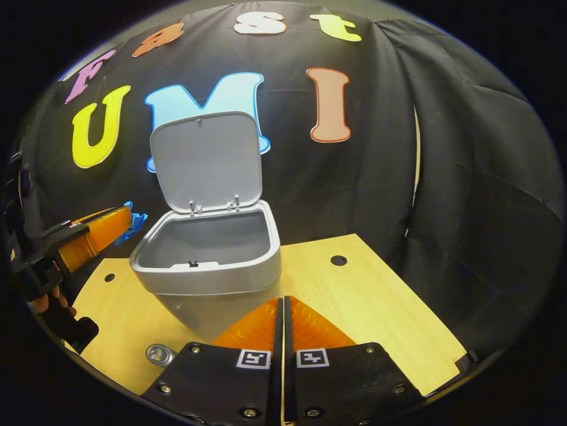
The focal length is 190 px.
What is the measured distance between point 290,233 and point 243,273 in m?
0.427

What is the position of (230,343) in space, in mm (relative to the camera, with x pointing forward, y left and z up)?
(73, 26, -72)

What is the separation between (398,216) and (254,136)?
1.904 feet

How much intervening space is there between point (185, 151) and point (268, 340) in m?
0.269

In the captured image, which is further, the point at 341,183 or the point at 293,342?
the point at 341,183

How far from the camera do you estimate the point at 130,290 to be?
0.373 metres

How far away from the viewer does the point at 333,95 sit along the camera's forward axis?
1.367 feet

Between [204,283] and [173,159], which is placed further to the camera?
[173,159]

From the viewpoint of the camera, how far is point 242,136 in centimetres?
24.4

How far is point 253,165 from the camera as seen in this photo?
27.5 cm

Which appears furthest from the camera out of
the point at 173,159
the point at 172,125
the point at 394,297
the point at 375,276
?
the point at 375,276

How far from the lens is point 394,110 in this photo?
452mm

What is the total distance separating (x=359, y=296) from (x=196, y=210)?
15.53 inches

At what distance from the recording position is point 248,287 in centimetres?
16.9

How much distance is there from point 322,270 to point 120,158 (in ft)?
2.130

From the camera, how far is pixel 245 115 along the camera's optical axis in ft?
0.740

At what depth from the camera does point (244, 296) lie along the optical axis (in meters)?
0.177

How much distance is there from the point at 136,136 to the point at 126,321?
1.712 ft

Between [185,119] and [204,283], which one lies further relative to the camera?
[185,119]

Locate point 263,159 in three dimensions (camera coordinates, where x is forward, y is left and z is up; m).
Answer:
(0.460, 0.048, 0.150)

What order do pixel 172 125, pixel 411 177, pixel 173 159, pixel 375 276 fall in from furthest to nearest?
pixel 411 177 → pixel 375 276 → pixel 173 159 → pixel 172 125

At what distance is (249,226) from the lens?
1.056 ft

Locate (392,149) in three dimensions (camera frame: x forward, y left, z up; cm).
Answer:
(51.0, -33.7, 23.2)
